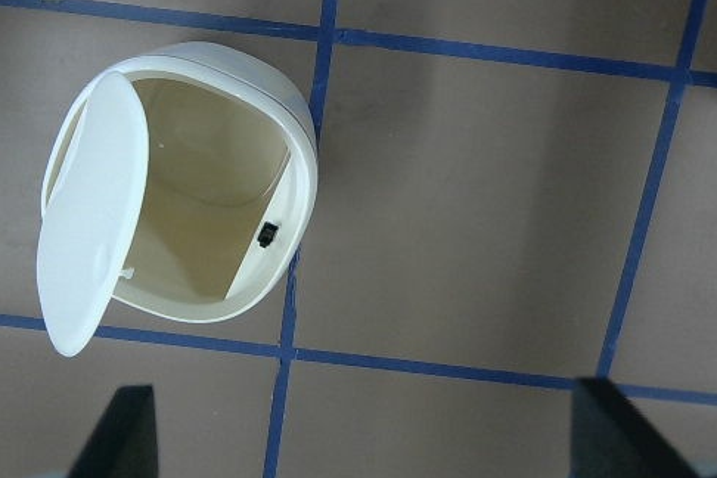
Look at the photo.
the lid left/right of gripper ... left
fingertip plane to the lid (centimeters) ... 13
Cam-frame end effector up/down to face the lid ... up
